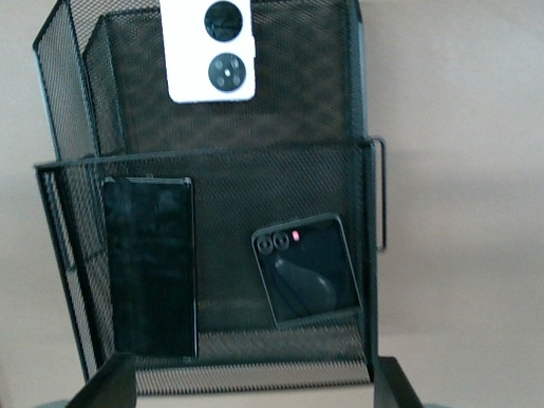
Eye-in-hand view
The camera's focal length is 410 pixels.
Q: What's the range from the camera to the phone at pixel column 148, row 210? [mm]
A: about 314 mm
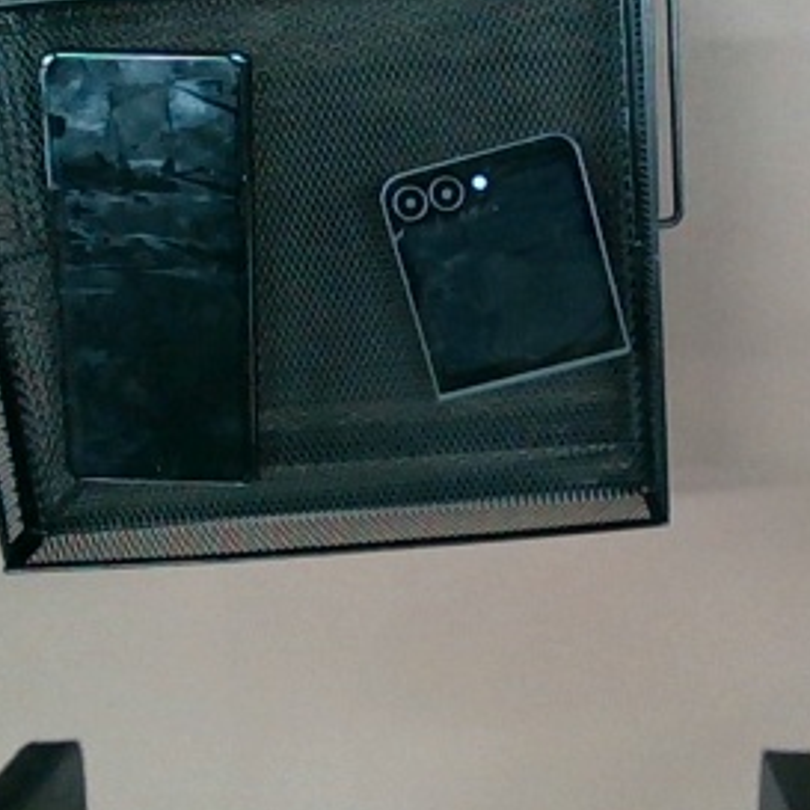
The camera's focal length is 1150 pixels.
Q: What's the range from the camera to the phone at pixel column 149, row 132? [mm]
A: about 392 mm
